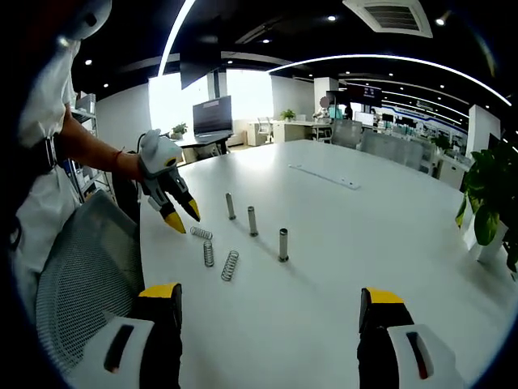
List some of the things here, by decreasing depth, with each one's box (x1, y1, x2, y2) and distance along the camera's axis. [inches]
- green potted plant: [280, 109, 295, 122]; 162.4 in
- green potted plant: [169, 122, 187, 140]; 107.2 in
- gray mesh chair: [331, 119, 362, 149]; 87.0 in
- large black monitor: [193, 96, 232, 135]; 37.4 in
- gray mesh chair: [360, 130, 424, 170]; 28.7 in
- white plastic strip: [288, 165, 360, 190]; 20.6 in
- metal pin: [226, 193, 236, 220]; 14.6 in
- metal spring: [190, 226, 213, 240]; 12.6 in
- metal pin: [248, 206, 258, 237]; 12.0 in
- metal spring: [203, 240, 214, 267]; 11.1 in
- metal spring: [221, 250, 239, 281]; 9.9 in
- metal pin: [278, 229, 289, 263]; 9.4 in

